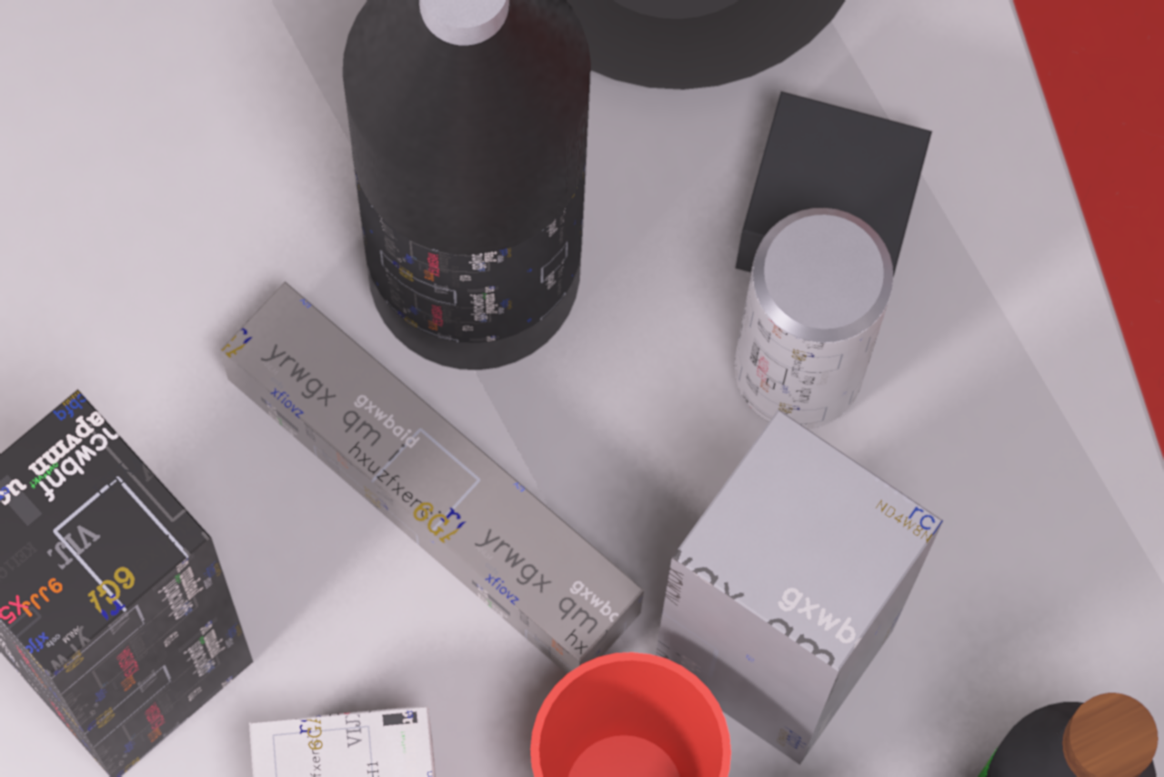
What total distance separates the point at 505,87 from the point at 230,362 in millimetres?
258

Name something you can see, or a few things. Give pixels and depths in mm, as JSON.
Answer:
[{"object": "box", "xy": [792, 584], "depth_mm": 1322}]

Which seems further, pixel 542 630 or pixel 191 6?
pixel 191 6

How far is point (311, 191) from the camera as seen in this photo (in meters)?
1.558

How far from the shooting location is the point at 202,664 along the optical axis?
1.439 m

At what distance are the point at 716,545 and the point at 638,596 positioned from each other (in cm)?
14.9

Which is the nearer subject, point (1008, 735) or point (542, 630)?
point (1008, 735)

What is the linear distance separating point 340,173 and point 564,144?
0.257 metres

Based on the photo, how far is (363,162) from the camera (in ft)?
4.441

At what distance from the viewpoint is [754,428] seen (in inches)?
60.36

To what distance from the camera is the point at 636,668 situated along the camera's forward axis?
141.5cm

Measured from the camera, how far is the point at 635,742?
4.899ft

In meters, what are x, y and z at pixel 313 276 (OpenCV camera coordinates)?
(-0.111, -0.046, 1.548)

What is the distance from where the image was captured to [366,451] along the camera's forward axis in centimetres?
148.1

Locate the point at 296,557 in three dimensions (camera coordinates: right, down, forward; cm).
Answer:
(-11.5, 6.8, 151.6)

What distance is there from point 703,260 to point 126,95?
25.1cm

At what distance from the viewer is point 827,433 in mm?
1533

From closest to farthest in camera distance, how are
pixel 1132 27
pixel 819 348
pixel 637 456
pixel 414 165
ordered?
1. pixel 414 165
2. pixel 819 348
3. pixel 637 456
4. pixel 1132 27
